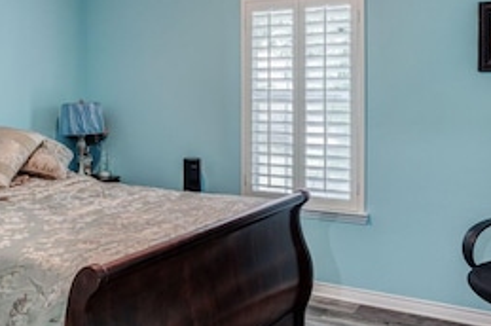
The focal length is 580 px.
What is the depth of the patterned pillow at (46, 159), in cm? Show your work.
Endpoints: (26, 161), (69, 172)
Actual span ~ 29.7 cm
Span in pixels = sqrt((69 - 26)**2 + (172 - 161)**2) = 44 px
Depth = focal length * actual span / span in pixels = 580 * 29.7 / 44 = 391.5 cm
